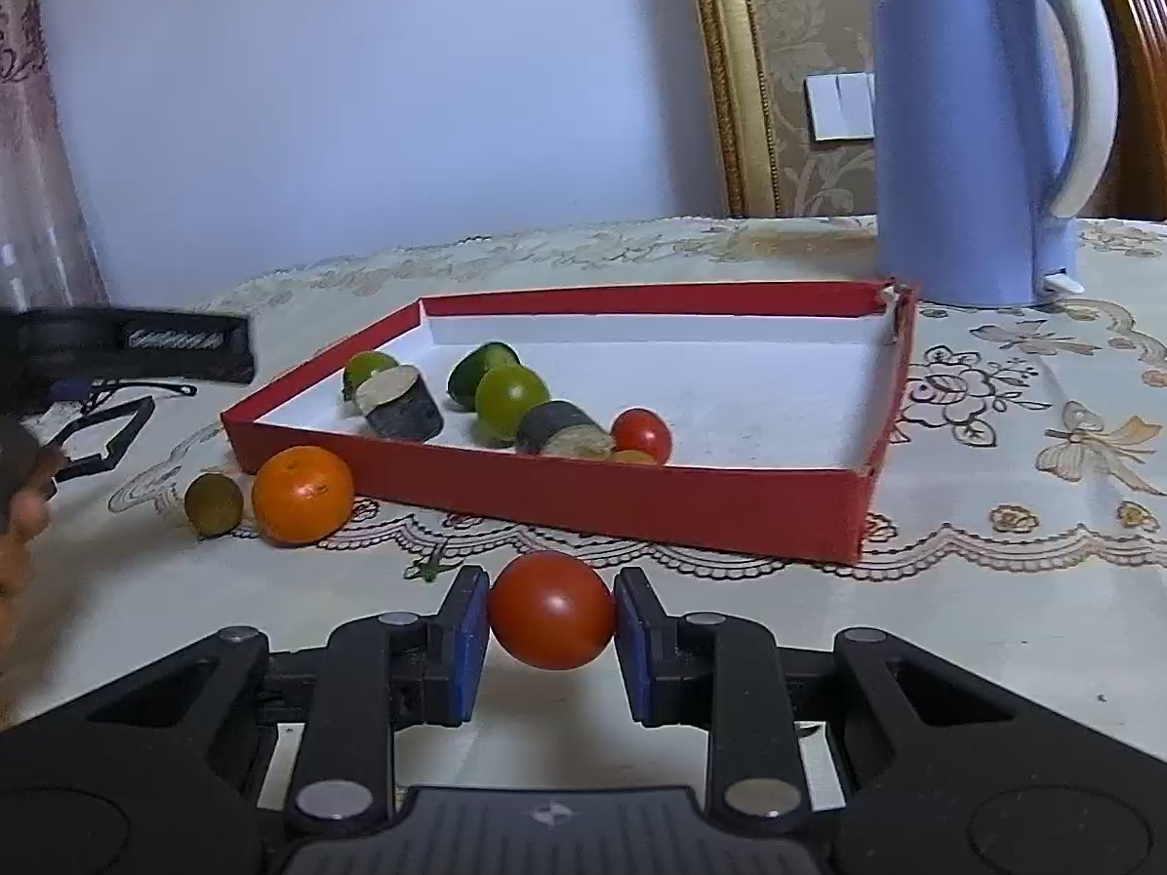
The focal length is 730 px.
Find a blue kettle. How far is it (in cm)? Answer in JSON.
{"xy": [984, 122], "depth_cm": 35.7}
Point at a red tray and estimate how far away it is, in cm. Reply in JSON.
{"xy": [657, 493], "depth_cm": 23.8}
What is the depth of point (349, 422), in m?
0.41
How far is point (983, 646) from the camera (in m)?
0.17
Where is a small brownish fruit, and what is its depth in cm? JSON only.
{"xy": [215, 504], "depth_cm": 30.8}
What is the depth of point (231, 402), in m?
0.49
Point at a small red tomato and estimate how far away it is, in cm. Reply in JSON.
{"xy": [642, 434], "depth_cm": 28.6}
